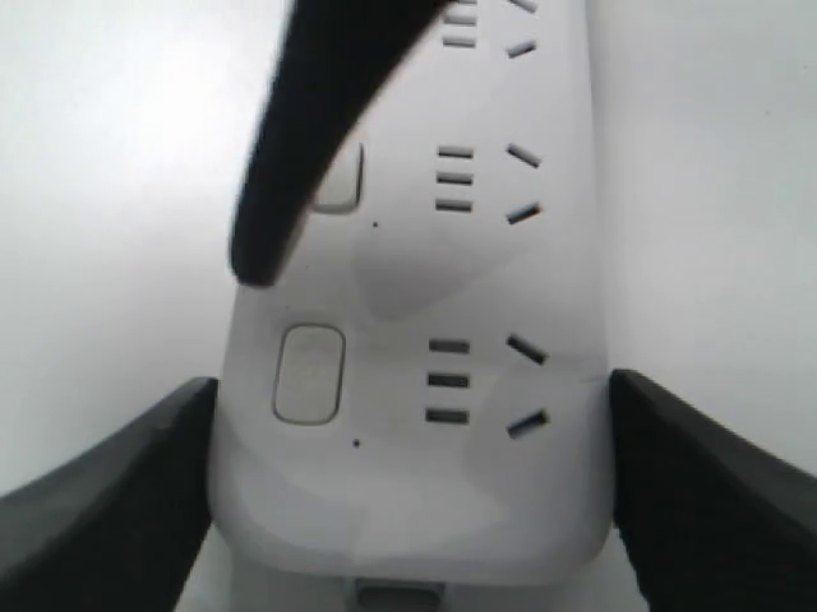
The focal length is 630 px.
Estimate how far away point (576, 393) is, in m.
0.112
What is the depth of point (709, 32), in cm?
18.3
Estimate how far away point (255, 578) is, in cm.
12.6
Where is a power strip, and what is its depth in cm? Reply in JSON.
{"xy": [457, 466], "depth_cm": 10.6}
